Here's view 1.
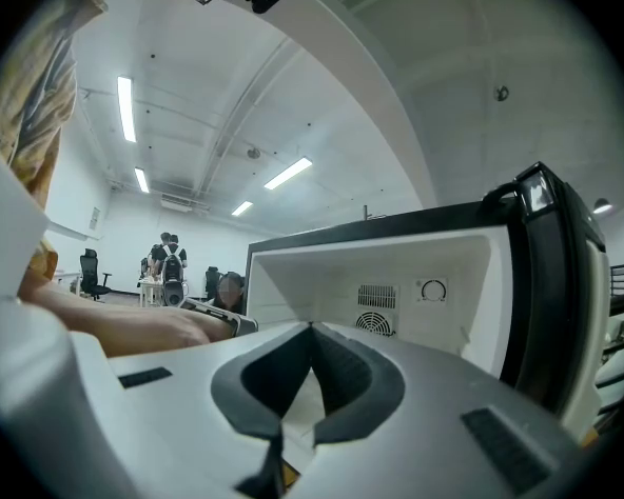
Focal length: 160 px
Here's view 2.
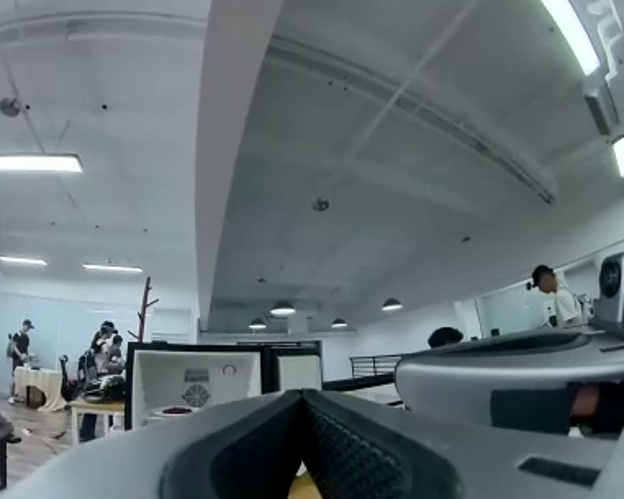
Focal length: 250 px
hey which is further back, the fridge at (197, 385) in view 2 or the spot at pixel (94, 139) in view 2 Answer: The spot at pixel (94, 139) in view 2.
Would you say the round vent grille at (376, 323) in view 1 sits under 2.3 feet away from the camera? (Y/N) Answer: Y.
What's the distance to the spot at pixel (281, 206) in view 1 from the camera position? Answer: Approximately 17.6 feet.
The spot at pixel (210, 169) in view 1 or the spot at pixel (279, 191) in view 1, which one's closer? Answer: The spot at pixel (210, 169) in view 1.
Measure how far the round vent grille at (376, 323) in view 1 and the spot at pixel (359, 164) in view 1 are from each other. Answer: Approximately 11.7 feet.
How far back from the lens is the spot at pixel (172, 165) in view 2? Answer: Approximately 9.5 feet.
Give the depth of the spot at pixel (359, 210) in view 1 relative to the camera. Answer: Approximately 17.3 feet.
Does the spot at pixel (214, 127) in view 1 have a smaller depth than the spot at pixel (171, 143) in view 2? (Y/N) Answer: Y.
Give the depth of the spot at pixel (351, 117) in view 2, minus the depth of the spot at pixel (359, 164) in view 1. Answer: -2.4 feet.
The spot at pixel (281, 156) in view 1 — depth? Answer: Approximately 9.8 feet.
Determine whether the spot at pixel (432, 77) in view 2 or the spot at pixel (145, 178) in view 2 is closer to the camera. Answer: The spot at pixel (432, 77) in view 2.
